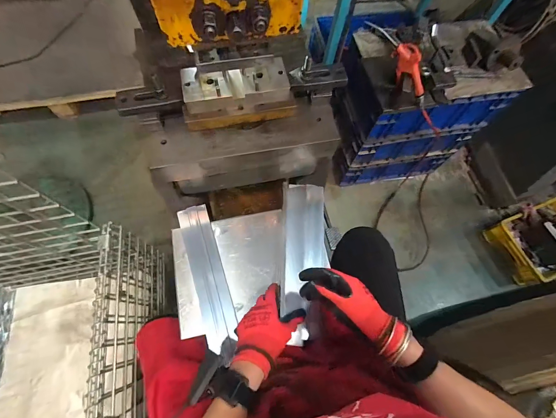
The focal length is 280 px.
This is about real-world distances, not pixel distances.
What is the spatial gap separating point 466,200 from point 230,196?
42.11 inches

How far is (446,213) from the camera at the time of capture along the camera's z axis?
1266mm

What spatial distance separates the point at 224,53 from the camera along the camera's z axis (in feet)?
1.42

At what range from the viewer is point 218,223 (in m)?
0.73

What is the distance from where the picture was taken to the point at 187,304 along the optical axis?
0.57 m

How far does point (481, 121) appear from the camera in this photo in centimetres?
99.6

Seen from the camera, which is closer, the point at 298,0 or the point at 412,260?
the point at 298,0

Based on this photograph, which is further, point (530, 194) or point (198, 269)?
point (530, 194)

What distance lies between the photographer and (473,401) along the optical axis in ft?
1.11

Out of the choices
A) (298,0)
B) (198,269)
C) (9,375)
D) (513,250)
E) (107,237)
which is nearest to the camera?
(298,0)

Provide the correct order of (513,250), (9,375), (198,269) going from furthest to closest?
(513,250)
(9,375)
(198,269)

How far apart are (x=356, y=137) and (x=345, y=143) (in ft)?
0.34

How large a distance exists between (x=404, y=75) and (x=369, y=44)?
0.745ft

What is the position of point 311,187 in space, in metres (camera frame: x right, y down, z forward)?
(0.076, -0.048, 0.649)

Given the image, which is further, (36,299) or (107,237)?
(36,299)

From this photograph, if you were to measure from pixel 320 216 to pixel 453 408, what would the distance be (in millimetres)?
390

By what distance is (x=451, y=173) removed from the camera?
4.488 feet

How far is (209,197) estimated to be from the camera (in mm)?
1036

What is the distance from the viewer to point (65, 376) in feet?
2.77

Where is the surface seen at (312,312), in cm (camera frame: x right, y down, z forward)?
(6.8, 20.3, 55.6)

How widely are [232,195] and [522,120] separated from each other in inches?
50.82

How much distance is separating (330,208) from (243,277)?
64.5 centimetres

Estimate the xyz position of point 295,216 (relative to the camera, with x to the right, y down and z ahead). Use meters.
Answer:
(0.039, 0.017, 0.629)
